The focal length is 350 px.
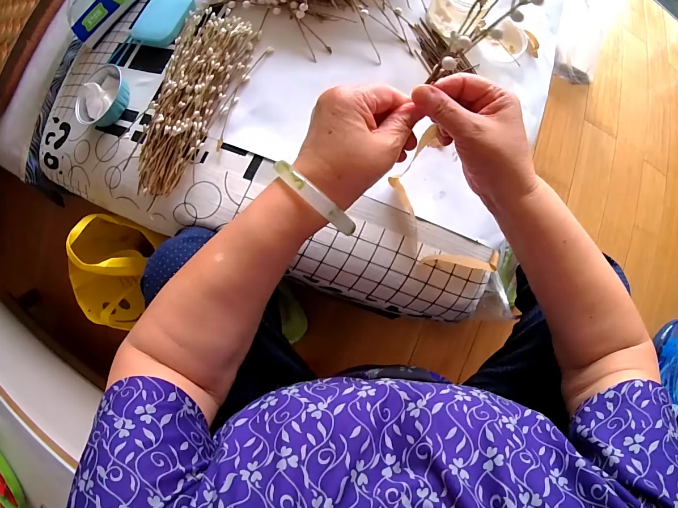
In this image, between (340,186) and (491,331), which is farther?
(491,331)

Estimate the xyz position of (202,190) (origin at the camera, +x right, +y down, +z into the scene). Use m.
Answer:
(-0.148, -0.066, 0.348)

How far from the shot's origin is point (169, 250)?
0.30 meters

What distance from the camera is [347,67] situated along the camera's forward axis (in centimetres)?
34.5

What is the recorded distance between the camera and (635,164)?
716mm

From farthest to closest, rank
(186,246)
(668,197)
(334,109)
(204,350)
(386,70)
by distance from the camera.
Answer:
(668,197) > (386,70) > (186,246) > (204,350) > (334,109)

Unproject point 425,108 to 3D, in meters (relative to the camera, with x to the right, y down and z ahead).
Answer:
(0.061, -0.108, 0.236)

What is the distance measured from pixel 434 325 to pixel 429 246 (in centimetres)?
45.2

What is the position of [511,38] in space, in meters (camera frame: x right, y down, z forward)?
(0.210, -0.276, 0.339)

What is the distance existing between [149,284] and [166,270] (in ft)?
0.08

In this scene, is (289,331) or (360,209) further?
(289,331)

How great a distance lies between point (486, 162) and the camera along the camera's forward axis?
0.754 feet

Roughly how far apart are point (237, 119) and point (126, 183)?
0.513 ft

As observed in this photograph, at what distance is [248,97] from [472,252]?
0.30 meters

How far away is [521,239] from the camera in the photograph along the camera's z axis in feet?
0.83

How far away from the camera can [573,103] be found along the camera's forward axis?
728mm

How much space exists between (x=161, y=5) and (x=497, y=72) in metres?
0.46

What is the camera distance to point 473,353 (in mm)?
743

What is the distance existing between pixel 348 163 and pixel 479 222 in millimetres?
190

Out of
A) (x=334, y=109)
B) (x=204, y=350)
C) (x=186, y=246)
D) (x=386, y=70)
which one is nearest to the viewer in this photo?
(x=334, y=109)

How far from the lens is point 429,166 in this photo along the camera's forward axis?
34.6 cm

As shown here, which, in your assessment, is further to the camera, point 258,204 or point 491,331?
point 491,331

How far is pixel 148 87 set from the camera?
1.164 feet
